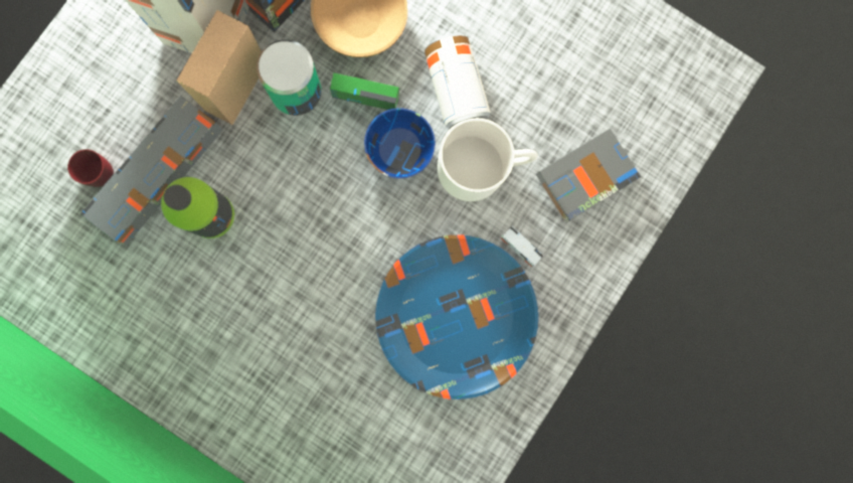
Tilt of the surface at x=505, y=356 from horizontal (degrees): 27°
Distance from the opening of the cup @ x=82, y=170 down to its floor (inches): 1.8 in
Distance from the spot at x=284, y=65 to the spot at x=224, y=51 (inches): 3.0 in
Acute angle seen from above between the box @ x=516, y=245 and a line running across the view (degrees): 43°
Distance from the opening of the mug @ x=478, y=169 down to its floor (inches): 3.4 in
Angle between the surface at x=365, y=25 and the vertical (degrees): 90°
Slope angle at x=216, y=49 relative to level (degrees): 0°
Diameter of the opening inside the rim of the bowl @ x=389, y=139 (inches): 3.8 in
